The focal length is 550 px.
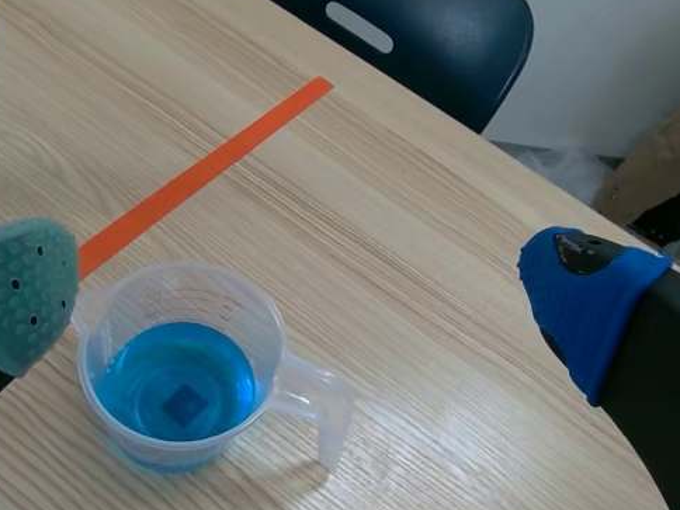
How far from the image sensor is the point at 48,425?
0.978ft

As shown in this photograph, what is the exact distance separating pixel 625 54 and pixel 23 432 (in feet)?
5.089

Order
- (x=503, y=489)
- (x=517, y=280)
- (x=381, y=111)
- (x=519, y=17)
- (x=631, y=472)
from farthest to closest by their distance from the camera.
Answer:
(x=519, y=17)
(x=381, y=111)
(x=517, y=280)
(x=631, y=472)
(x=503, y=489)

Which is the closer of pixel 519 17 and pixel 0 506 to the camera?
pixel 0 506

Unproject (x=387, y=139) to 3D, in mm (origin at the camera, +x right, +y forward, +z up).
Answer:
(44, 506, 107)

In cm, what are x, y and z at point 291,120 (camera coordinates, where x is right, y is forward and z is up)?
(-4.3, 48.4, 12.0)

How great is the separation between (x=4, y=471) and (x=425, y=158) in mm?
389

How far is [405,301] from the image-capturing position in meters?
0.410

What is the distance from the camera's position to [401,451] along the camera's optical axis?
1.134 ft

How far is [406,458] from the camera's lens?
34.4cm

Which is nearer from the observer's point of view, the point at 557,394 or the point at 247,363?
the point at 247,363

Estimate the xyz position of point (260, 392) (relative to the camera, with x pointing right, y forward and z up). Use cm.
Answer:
(-4.0, 28.5, -7.0)

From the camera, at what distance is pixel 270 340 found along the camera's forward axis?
28.1 cm

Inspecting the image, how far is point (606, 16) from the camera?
128.6 cm

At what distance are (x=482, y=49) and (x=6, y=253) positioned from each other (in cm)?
62.1

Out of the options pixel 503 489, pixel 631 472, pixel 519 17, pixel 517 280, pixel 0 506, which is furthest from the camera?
pixel 519 17

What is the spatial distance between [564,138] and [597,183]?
0.551 feet

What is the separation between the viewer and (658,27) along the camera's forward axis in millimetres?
1322

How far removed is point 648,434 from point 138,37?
51.7 centimetres

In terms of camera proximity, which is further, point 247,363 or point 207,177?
point 207,177

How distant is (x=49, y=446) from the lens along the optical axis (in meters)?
0.292

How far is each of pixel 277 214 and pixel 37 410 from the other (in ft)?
0.666

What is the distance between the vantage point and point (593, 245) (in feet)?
0.315
